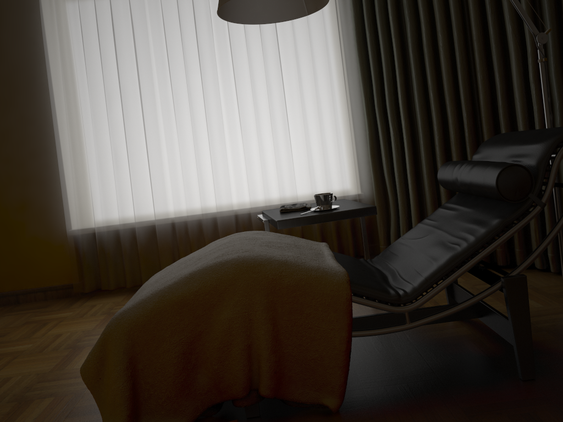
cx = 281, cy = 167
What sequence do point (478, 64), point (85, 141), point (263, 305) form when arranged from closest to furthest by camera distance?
point (263, 305)
point (478, 64)
point (85, 141)

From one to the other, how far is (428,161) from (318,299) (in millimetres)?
1709

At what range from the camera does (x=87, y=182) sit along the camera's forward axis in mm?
3391

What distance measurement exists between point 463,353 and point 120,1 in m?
3.00

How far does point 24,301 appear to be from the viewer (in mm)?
3445

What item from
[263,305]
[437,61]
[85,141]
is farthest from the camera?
[85,141]

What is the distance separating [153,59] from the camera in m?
3.38

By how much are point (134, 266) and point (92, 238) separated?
1.17 ft

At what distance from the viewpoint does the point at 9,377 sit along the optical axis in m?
2.13

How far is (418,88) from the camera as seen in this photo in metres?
2.99

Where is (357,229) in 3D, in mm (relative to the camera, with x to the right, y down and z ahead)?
(536, 441, 3445)

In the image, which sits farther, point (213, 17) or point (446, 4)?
point (213, 17)

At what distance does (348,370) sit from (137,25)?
8.85ft

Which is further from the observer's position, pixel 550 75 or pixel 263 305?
pixel 550 75

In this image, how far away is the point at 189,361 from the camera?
1.55 m

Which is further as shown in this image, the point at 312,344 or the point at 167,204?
the point at 167,204

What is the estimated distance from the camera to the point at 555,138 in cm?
160

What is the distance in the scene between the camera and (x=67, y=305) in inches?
127

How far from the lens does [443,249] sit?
5.59 feet

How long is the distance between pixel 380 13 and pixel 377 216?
1344 millimetres

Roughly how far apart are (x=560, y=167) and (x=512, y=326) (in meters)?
1.32

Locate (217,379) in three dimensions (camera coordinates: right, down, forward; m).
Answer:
(-0.20, 0.67, 1.54)

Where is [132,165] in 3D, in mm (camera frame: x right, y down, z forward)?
(-1024, -11, 3343)
